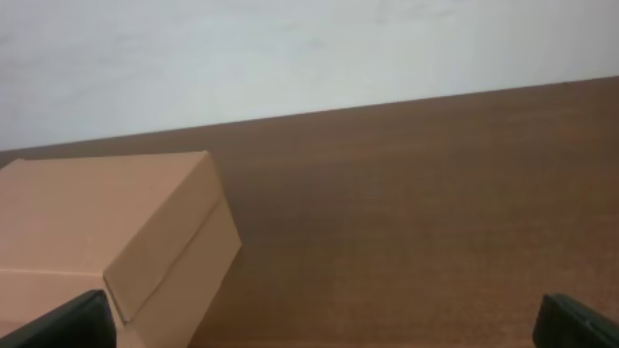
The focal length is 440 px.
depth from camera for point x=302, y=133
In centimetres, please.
About 59 cm

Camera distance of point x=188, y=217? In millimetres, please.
About 324 mm

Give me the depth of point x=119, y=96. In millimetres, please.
About 667 mm

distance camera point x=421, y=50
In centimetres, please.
About 58 cm

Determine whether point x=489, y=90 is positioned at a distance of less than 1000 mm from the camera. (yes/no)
Yes

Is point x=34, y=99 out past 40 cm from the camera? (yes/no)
Yes

